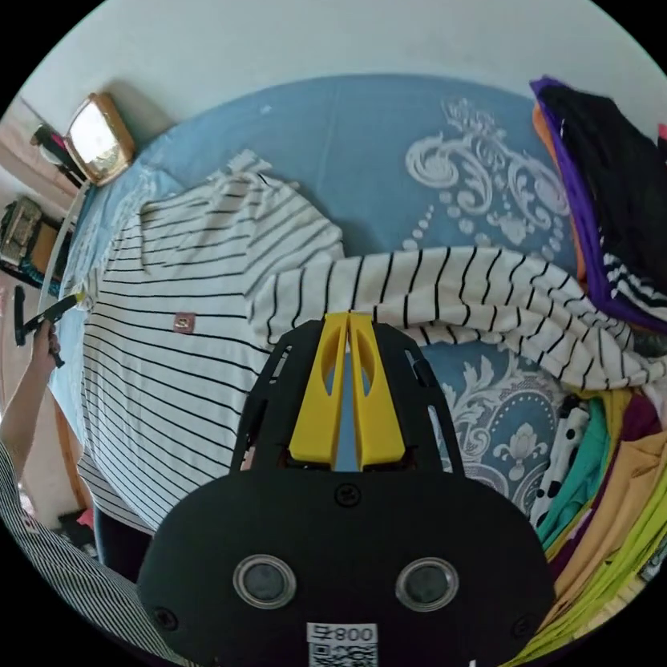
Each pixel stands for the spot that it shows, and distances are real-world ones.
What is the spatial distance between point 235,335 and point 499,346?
37.5 cm

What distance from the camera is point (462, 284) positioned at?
250 millimetres

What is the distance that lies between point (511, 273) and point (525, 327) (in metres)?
0.075

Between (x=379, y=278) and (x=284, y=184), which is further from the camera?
(x=284, y=184)

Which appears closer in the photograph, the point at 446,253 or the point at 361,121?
the point at 446,253

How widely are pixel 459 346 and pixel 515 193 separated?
0.966 ft

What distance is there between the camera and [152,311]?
394 mm

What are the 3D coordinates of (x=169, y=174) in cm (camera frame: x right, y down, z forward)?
(-51.1, -47.2, 47.9)

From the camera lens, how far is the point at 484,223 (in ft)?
0.874

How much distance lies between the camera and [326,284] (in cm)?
27.8

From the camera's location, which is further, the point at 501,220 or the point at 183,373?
the point at 183,373

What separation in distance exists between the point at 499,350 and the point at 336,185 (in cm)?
35.7

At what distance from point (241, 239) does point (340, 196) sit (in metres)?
0.187

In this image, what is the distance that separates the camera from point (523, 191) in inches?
10.02

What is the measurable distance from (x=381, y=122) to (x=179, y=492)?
0.853 meters

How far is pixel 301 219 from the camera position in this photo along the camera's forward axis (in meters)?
0.337

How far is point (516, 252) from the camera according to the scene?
23.8cm

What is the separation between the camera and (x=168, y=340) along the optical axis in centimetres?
36.9

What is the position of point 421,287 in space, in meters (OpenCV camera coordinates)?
(0.107, -0.056, 0.259)

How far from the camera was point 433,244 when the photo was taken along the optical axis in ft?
0.927

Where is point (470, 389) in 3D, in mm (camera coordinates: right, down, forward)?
(168, 71, 243)
